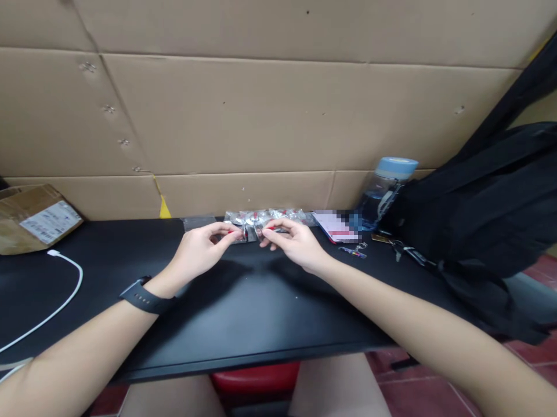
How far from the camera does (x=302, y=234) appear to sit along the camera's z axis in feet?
1.042

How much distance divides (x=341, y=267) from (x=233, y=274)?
0.201m

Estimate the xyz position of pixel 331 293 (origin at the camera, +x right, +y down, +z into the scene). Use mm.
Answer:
(94, 201, 335)

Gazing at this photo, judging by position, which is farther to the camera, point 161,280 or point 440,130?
point 440,130

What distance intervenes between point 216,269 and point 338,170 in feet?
1.435

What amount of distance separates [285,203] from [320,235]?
0.522ft

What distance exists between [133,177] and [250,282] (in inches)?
16.20

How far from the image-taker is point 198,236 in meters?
0.271

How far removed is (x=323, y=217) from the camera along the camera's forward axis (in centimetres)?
54.6

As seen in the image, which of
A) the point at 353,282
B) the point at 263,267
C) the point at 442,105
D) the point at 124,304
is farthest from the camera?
the point at 442,105

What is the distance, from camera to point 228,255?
39.5 cm

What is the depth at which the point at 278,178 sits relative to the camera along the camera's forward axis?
1.580ft

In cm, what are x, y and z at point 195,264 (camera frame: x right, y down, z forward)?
(-12.1, 10.8, 25.9)

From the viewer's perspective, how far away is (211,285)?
0.324 meters

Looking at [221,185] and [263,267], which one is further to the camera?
[221,185]

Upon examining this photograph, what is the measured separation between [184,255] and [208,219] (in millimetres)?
260

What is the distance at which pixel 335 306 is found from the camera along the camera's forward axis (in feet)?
1.028

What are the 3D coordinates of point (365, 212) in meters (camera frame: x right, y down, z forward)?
(0.236, 0.013, 0.516)

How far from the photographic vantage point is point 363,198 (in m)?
0.498

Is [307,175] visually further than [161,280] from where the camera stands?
Yes

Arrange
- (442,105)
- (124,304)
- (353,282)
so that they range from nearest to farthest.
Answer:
(124,304)
(353,282)
(442,105)

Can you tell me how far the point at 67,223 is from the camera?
0.410m

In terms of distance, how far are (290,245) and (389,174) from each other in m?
0.302
